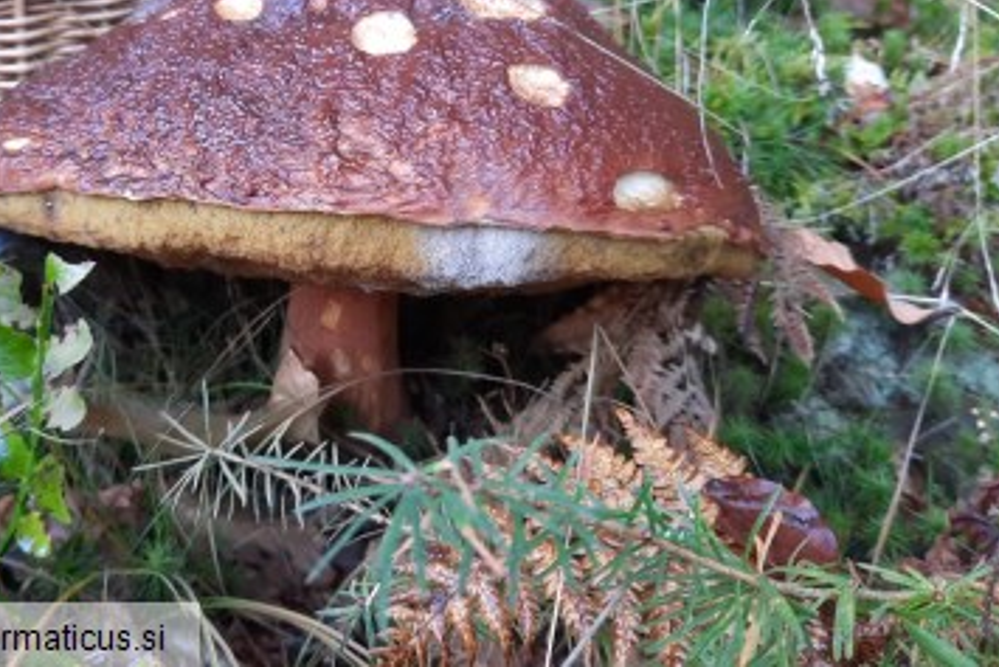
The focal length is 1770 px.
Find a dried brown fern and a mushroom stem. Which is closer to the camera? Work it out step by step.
Dried brown fern: at (575, 564), depth: about 45.7 cm
Mushroom stem: at (350, 347), depth: about 62.3 cm
Comparison: 45.7 < 62.3
Answer: dried brown fern
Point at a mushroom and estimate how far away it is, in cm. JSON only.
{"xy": [364, 150], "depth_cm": 50.6}
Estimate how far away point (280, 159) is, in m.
0.504
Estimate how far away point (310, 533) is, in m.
0.594
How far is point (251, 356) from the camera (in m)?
0.671
